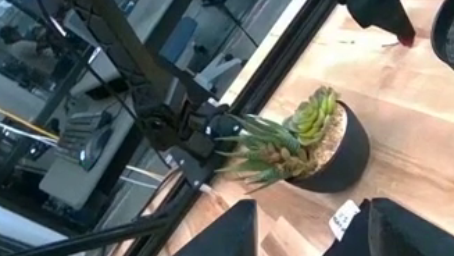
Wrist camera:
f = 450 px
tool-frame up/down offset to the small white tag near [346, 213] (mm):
down by 175
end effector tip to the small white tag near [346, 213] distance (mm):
358
